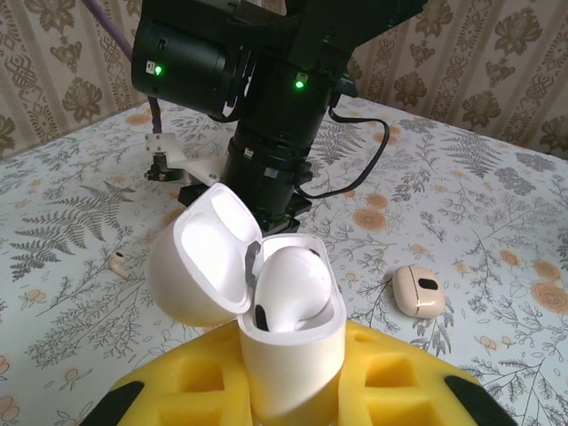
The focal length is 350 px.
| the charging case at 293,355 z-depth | 6 cm. |
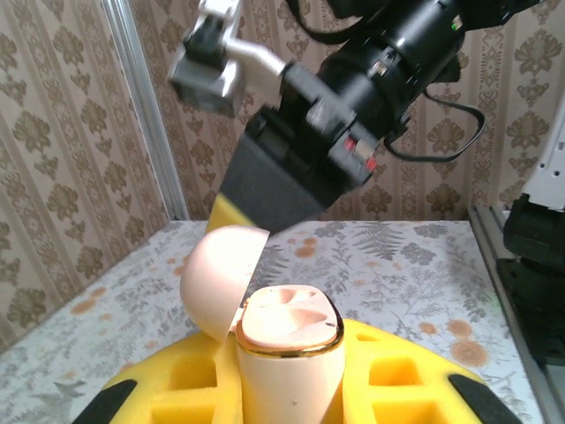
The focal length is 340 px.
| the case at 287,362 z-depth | 6 cm. |
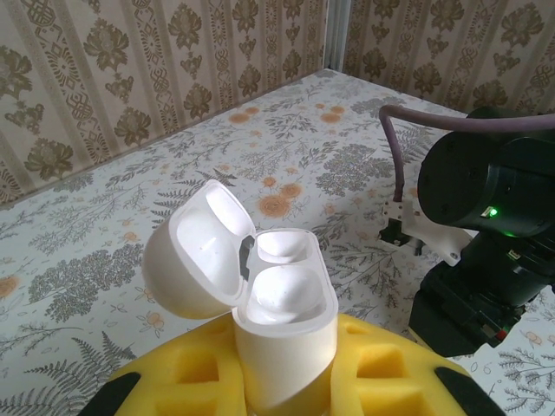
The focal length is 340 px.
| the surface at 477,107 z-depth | 73 cm. |
